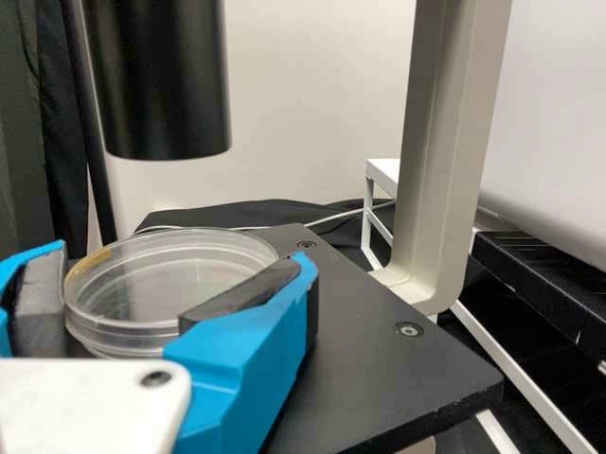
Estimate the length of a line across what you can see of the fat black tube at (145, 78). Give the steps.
True size ~ 4.3 cm
Edges: (95, 82), (225, 74)
Size in pixels = sqrt((225 - 95)**2 + (82 - 74)**2) = 130 px
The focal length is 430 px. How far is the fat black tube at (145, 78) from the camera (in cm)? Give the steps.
Depth = focal length * true size / size in pixels = 430 * 4.3 / 130 = 14.2 cm
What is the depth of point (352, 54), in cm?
83.6
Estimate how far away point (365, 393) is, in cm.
15.6
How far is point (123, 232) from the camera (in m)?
0.89
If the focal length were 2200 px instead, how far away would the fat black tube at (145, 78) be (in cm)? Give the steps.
Depth = focal length * true size / size in pixels = 2200 * 4.3 / 130 = 72.8 cm
